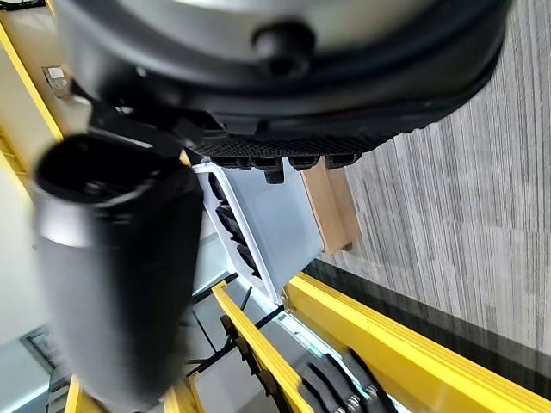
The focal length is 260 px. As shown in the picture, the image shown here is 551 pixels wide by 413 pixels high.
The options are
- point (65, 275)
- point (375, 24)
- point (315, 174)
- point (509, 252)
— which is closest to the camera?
point (375, 24)

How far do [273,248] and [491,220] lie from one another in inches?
24.02

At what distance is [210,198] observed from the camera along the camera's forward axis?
1.125 metres

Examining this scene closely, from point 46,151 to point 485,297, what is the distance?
1.011 meters

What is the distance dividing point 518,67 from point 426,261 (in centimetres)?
59.5

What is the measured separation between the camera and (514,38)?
46.6 cm

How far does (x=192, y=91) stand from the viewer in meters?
0.054

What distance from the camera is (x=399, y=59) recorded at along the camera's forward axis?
0.051m

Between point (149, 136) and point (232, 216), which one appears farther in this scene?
point (232, 216)

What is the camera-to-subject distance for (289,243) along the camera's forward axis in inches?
36.95

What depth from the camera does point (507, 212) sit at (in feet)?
2.025

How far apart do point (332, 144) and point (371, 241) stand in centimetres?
105.7

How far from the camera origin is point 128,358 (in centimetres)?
10.2

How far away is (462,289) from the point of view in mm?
822

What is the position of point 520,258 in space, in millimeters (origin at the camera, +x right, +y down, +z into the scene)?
(608, 105, 643)

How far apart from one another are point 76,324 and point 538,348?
1.062 m

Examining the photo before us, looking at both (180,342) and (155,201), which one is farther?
(180,342)

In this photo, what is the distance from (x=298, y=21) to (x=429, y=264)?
100.6 centimetres

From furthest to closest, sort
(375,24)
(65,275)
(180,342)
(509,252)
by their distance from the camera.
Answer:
1. (509,252)
2. (180,342)
3. (65,275)
4. (375,24)

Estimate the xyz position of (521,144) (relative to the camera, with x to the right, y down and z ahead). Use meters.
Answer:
(0.511, -0.148, 0.537)

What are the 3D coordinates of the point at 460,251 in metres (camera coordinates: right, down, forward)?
(0.546, 0.105, 0.770)

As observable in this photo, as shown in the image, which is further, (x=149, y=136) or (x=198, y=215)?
(x=198, y=215)

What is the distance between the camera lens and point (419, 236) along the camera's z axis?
86.1cm
